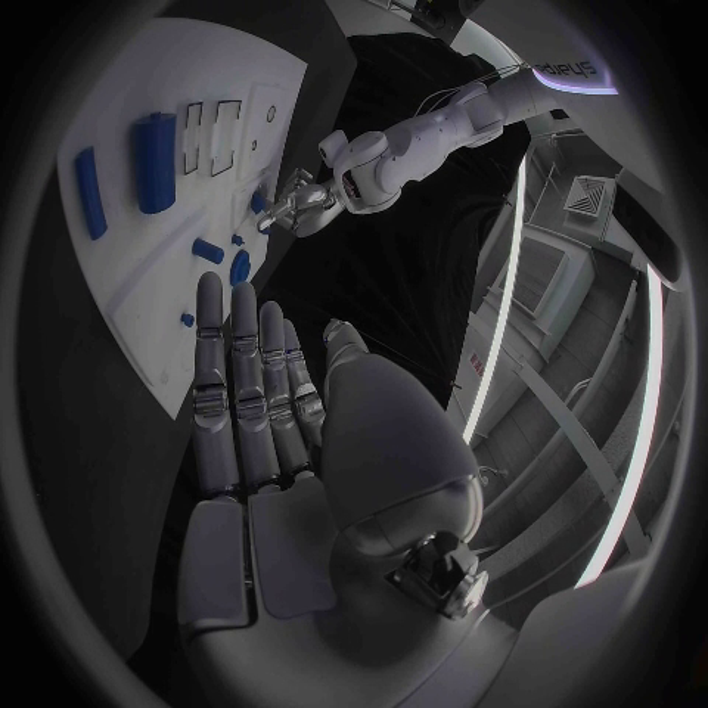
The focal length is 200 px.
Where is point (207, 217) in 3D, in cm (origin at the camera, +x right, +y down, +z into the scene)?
(-16.7, -12.9, 18.0)

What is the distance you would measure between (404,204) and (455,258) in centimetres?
41.6

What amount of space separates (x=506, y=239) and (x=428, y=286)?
7.970ft

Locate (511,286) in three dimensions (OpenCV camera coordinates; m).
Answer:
(1.380, -0.455, 1.323)

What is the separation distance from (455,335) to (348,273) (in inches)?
30.88

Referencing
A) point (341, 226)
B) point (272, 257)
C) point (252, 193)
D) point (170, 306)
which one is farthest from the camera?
point (341, 226)

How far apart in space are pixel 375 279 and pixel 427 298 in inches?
13.17

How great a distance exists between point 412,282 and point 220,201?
1025 mm

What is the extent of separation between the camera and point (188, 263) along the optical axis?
0.559ft

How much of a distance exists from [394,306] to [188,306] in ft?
3.318

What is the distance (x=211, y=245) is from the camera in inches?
6.81

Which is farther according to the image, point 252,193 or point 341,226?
point 341,226

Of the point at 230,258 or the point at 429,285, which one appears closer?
the point at 230,258

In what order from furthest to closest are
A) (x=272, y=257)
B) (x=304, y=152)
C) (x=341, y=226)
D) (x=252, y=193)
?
(x=341, y=226)
(x=272, y=257)
(x=304, y=152)
(x=252, y=193)

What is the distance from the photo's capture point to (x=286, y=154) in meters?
0.317

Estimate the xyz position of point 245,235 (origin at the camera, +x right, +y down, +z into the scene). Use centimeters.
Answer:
(-18.7, -17.4, 31.2)

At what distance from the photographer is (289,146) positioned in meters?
0.311

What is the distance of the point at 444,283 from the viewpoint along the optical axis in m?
1.103

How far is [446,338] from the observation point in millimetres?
1214

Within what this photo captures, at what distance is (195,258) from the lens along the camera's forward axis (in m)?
0.182

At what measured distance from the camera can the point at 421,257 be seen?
1.029 metres

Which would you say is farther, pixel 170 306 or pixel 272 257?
pixel 272 257

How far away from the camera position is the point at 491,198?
3.252 feet
